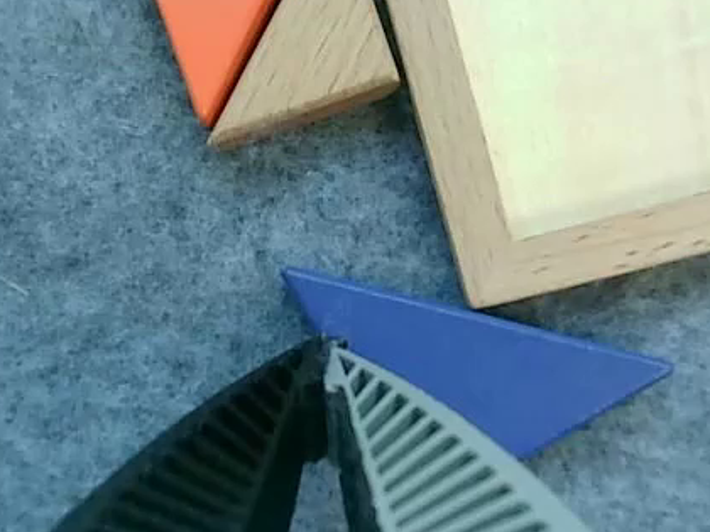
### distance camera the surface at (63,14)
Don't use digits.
fourteen centimetres

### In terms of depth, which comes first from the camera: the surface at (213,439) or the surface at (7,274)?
the surface at (213,439)

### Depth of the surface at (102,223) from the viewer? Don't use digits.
fourteen centimetres

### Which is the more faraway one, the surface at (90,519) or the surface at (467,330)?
the surface at (467,330)

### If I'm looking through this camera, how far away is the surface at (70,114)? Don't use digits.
fourteen centimetres

